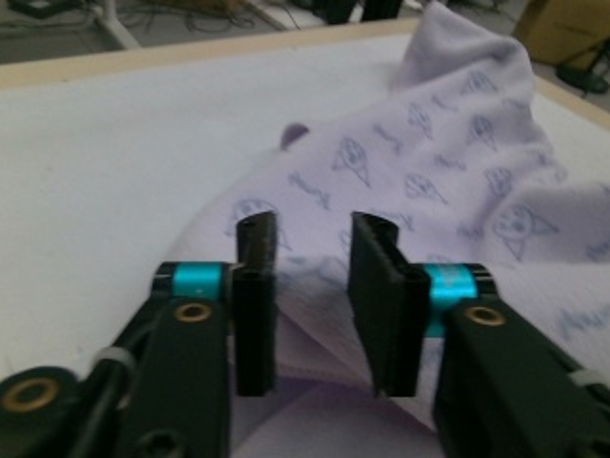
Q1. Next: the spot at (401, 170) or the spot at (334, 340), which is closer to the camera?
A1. spot at (334, 340)

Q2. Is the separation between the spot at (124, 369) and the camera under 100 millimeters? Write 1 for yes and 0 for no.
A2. 1

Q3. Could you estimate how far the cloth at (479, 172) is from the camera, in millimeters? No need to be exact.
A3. 261

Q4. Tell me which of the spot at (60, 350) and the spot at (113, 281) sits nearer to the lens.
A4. spot at (60, 350)

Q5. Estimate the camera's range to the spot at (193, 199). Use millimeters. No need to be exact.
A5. 221

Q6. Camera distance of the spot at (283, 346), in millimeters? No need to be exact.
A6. 127

